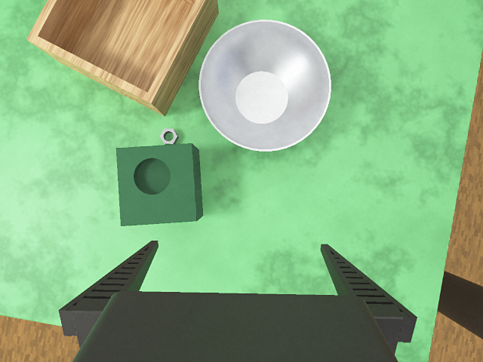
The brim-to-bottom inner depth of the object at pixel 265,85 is 39 mm.
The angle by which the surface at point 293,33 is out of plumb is 22 degrees.
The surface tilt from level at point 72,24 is 90 degrees.
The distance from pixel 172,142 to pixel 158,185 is 57 mm.
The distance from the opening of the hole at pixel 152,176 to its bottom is 10 mm.
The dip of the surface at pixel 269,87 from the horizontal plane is 0 degrees.
